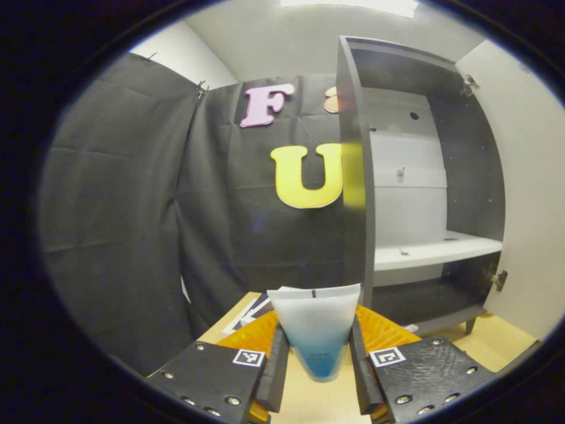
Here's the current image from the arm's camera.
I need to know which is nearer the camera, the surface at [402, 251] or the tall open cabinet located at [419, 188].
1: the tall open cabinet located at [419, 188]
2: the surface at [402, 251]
2
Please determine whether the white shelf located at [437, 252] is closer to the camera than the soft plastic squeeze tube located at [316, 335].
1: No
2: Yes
1
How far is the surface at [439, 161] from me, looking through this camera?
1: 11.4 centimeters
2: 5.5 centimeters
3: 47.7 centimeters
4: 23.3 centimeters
3
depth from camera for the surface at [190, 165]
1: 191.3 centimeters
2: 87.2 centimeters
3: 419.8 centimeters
2
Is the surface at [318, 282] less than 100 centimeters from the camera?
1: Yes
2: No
1
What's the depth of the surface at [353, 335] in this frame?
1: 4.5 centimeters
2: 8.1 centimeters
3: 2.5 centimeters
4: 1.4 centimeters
2
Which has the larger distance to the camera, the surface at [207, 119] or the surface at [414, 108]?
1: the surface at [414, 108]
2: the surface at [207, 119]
2
